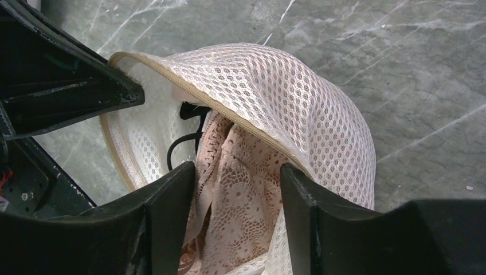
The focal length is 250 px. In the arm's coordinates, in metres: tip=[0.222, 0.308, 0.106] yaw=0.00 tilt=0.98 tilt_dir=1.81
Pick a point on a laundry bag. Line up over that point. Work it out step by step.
Laundry bag: pixel (282, 117)
Spot straight below the gripper: (237, 167)
Gap right in the picture ≈ 0.029 m
Gap up in the picture ≈ 0.028 m
Picture right, in the arm's axes = (cos(yaw), sin(yaw)) = (cos(0.00), sin(0.00)) = (1.000, 0.000)
Picture up, in the arm's axes = (-sin(yaw), cos(yaw)) = (0.000, 1.000)
Move = gap right × picture right + gap up × picture up = 0.029 × (1.000, 0.000) + 0.028 × (0.000, 1.000) = (0.029, 0.028) m
New position = tip + move = (0.222, 0.308) + (0.029, 0.028) = (0.251, 0.336) m
Distance to move = √(0.029² + 0.028²) = 0.040 m
Lined up before moving (within 0.02 m)? 0.040 ≥ 0.02, so no
